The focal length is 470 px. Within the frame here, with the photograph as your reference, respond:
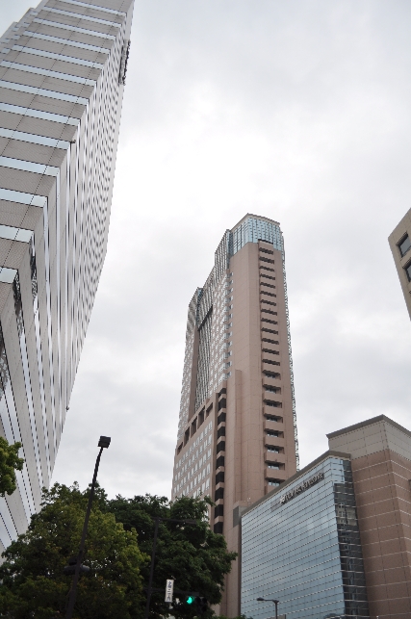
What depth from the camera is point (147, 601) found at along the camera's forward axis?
82.8ft

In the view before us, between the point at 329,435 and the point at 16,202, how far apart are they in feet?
168

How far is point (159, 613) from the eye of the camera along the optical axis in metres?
32.6

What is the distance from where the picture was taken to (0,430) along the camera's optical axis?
36.2m

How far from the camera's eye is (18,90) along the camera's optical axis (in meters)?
46.3

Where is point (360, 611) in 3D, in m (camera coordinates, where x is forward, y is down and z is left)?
(52.44, 33.68, -17.27)

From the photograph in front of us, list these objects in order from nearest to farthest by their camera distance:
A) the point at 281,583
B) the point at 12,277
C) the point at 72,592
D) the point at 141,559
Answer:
the point at 72,592 < the point at 141,559 < the point at 12,277 < the point at 281,583

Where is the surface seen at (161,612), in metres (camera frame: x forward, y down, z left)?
(32.19, 20.74, 3.03)

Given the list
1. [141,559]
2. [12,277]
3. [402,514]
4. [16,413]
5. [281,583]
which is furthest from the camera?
[281,583]

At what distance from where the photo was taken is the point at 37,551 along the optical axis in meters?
27.2

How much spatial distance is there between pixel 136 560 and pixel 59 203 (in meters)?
29.2

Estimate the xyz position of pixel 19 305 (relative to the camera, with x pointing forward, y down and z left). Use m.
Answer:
(34.94, -0.29, 13.79)

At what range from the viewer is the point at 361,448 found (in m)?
61.1

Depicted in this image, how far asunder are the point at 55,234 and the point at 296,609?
2220 inches

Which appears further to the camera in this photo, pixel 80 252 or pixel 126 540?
pixel 80 252

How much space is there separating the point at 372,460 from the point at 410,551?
1085cm

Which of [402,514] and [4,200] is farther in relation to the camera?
[402,514]

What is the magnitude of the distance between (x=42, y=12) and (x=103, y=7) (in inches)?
420

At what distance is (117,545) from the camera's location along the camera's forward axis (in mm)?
26984

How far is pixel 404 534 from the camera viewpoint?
51.8m

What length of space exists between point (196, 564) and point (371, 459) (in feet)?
108

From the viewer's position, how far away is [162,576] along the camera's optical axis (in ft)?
110
